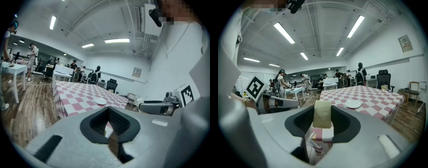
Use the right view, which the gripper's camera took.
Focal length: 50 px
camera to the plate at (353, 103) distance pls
420 millimeters
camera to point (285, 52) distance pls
3229 millimeters
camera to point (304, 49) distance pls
3413 millimeters
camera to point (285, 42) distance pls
2181 millimeters
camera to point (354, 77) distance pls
4078 millimeters
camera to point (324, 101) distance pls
98 millimeters
